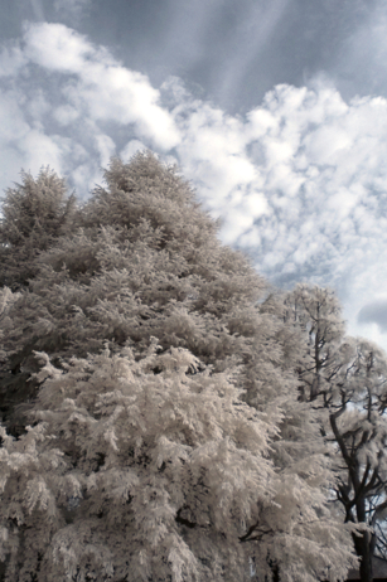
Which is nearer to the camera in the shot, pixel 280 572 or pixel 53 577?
pixel 53 577

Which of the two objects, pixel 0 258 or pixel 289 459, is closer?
pixel 289 459

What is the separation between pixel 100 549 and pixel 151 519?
1166 millimetres

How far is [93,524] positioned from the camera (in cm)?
1281

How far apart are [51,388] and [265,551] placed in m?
6.03

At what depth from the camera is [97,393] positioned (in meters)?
13.3

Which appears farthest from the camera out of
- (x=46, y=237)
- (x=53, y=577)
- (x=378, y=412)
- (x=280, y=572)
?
(x=378, y=412)

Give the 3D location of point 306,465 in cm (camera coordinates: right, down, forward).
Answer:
(275, 412, 1530)

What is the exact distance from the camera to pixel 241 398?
16546 millimetres

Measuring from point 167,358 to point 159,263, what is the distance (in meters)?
3.42

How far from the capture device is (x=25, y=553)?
12829 millimetres

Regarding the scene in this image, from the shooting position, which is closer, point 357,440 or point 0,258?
point 0,258

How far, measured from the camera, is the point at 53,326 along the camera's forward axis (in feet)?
51.1

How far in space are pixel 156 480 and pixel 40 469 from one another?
2220 millimetres

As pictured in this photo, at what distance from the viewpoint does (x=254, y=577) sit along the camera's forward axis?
56.9 ft

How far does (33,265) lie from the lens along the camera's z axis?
63.4ft

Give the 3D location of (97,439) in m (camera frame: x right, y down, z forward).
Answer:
(-1.84, 2.83, 12.57)

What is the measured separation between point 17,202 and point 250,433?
472 inches

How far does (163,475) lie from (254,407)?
3.80m

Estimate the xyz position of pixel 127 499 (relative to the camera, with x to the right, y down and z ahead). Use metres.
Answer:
(-1.29, 4.14, 13.15)

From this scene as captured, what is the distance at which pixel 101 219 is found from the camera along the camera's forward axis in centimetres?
1830

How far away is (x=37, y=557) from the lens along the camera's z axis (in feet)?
42.4

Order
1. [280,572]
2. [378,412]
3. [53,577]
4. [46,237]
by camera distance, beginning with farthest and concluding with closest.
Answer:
[378,412], [46,237], [280,572], [53,577]
